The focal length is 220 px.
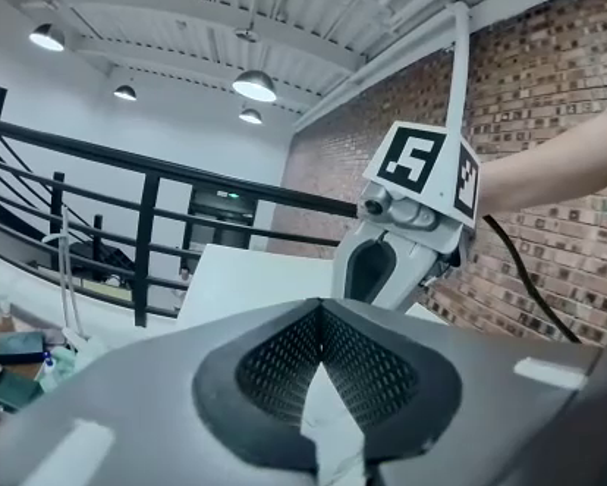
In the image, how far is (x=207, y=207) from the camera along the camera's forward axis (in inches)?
248.21

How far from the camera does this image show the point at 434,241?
0.512ft

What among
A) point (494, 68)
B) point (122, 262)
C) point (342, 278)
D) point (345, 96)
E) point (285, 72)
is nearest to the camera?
point (342, 278)

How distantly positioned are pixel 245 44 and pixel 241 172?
3.236 meters

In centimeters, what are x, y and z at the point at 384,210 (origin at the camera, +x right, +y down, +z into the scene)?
(6.9, -2.6, 17.8)

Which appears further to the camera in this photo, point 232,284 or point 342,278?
point 232,284

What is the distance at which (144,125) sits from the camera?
4401mm

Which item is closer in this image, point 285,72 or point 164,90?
point 285,72

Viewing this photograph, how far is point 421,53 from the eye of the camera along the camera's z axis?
4.330 feet

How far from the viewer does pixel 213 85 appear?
4474 millimetres

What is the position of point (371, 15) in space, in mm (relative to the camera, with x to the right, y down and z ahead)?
(681, -2300, 1452)

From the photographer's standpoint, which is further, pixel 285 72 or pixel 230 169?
pixel 230 169

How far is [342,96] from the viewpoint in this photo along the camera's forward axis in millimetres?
2846

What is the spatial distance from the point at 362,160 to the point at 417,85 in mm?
941

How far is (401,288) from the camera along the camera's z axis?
16.9 cm

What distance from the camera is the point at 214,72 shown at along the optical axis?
345.4cm

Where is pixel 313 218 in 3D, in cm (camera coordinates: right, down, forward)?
(14.4, -37.8, 337.5)

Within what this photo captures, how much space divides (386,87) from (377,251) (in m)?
2.426

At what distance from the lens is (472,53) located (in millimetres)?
878

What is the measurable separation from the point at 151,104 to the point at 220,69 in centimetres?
229.4

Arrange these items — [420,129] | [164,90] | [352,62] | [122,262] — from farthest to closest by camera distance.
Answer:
[122,262], [164,90], [352,62], [420,129]

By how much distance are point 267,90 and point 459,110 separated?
188.1 centimetres

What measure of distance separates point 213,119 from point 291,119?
6.752 feet
